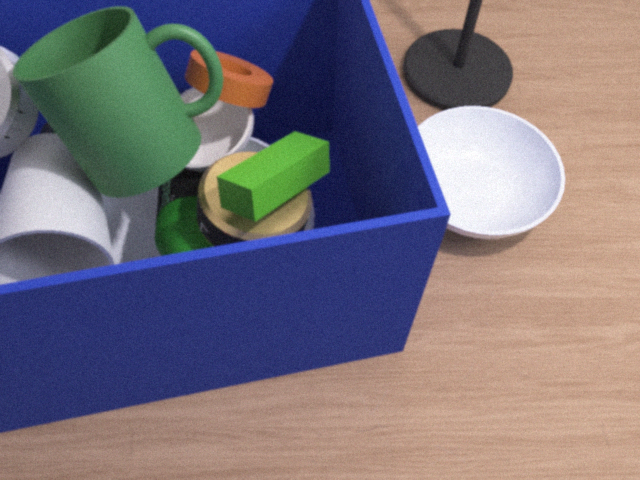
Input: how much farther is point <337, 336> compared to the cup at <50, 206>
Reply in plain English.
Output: Relative to the camera, point <337, 336> is deeper than the cup at <50, 206> by 79 mm.
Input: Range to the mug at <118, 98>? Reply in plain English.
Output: From the lens, the mug at <118, 98> is about 397 mm away.
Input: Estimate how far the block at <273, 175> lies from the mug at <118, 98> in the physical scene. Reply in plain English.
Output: Measured point to point, the mug at <118, 98> and the block at <273, 175> are 109 mm apart.
